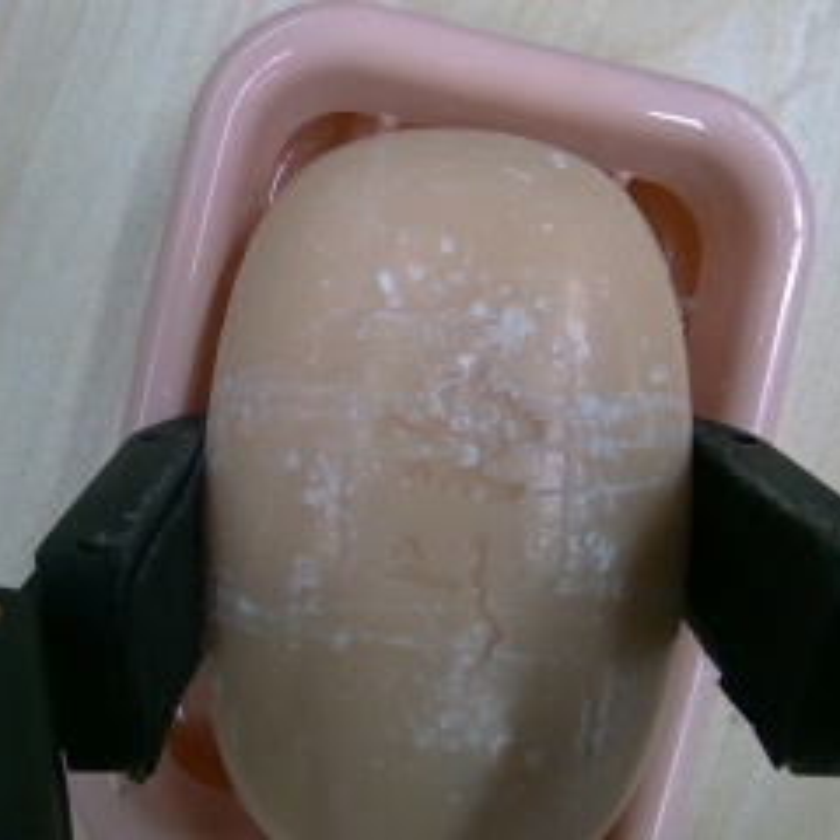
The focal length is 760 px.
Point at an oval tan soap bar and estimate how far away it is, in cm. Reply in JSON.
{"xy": [449, 428], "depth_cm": 7.3}
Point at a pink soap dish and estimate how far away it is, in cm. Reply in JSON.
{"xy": [341, 71], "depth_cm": 10.6}
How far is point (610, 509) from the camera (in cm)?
7.5
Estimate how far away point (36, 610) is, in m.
0.066
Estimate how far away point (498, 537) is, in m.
0.073
